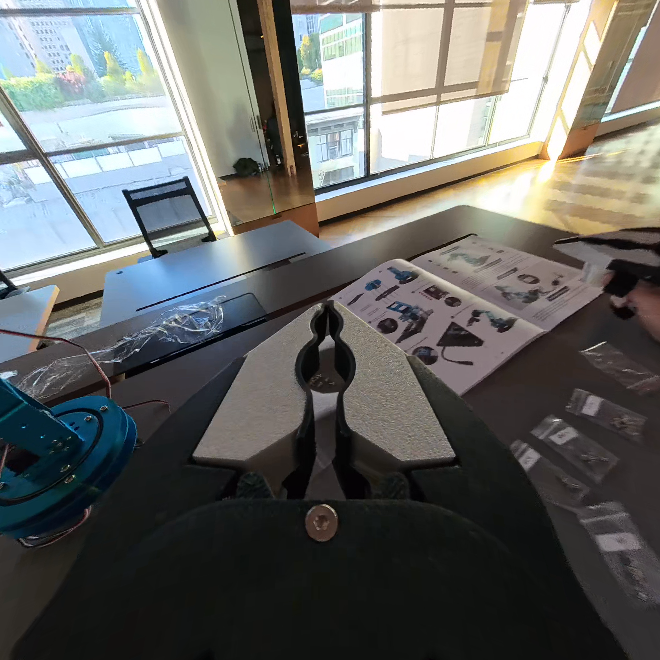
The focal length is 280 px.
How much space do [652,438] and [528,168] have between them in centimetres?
614.4

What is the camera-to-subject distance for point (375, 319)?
1.524ft

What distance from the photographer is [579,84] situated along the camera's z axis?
4287mm

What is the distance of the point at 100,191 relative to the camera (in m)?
2.63

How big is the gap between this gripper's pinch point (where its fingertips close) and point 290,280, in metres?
0.46

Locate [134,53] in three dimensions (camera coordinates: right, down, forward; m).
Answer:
(-1.613, -2.275, 2.281)

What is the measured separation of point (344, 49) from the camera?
3.00 m

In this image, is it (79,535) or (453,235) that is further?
(453,235)

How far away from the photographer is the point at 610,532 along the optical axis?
22.9cm

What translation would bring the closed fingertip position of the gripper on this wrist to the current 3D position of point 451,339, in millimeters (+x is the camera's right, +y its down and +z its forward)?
(177, 29, 249)

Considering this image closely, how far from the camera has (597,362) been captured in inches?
14.00

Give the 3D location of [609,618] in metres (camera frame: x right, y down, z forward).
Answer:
(0.196, 0.203, 0.195)

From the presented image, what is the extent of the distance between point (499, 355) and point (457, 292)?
13.8 cm

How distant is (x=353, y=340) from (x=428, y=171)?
15.696 feet

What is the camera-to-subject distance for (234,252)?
1.70 m

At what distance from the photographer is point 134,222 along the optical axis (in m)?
2.88

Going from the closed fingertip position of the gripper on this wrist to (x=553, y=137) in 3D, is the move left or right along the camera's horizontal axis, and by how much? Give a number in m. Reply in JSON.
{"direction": "right", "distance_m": 3.874}

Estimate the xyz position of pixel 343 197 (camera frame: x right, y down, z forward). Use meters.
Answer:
(0.170, -1.700, 3.561)

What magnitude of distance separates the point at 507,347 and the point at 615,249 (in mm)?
167

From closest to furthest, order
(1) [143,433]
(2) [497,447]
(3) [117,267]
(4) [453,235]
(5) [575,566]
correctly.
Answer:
(2) [497,447], (5) [575,566], (1) [143,433], (4) [453,235], (3) [117,267]

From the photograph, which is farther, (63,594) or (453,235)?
(453,235)

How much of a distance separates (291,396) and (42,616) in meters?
0.06

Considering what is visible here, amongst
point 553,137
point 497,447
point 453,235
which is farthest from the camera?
point 553,137

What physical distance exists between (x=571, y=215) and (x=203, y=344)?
4.20 metres

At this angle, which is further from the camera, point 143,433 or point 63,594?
point 143,433

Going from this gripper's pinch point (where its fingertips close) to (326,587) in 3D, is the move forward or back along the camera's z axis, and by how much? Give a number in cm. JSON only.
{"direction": "back", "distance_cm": 11.0}

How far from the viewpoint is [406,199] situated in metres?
4.12
